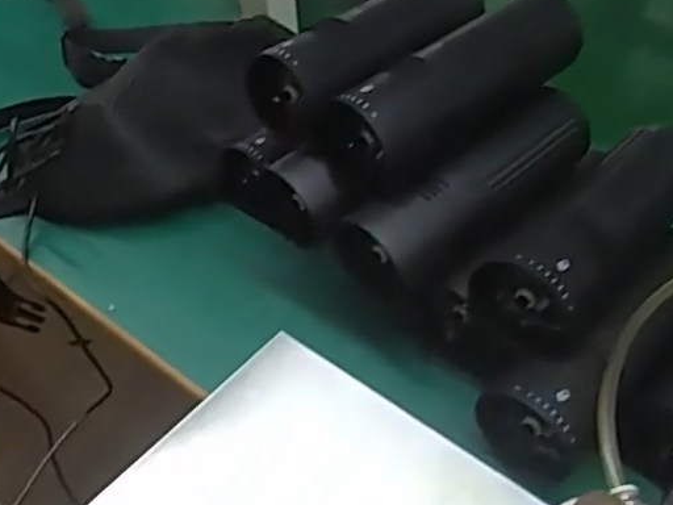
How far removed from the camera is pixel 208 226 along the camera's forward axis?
1.769ft

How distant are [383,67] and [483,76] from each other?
5.7 cm

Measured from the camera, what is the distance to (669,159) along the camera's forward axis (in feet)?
1.490

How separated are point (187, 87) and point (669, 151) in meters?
0.330

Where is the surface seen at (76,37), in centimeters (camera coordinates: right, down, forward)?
(-24.3, -20.1, 69.4)

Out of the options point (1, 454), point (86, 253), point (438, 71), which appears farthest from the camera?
point (1, 454)

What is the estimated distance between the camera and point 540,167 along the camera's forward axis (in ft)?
1.410

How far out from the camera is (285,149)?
43.9cm

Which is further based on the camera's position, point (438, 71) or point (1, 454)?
point (1, 454)

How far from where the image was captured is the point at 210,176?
560 millimetres

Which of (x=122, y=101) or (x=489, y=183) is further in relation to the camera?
(x=122, y=101)

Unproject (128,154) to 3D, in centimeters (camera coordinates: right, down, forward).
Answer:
(-15.4, -7.3, 55.3)

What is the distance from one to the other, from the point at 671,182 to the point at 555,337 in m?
0.140

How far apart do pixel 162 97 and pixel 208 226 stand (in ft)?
0.333

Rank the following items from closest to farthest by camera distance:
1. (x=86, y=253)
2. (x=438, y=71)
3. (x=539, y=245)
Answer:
(x=539, y=245), (x=438, y=71), (x=86, y=253)

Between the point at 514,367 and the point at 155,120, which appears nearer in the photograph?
the point at 514,367

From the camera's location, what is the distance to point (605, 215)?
41.4 cm

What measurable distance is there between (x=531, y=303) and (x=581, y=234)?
0.042 m

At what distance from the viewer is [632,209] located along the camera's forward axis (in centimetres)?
43.0

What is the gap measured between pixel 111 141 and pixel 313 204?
20.2cm

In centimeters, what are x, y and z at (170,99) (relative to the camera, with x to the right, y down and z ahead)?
(-12.2, -11.3, 54.9)

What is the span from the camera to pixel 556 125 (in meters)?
0.437

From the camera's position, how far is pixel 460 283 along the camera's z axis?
1.338 feet
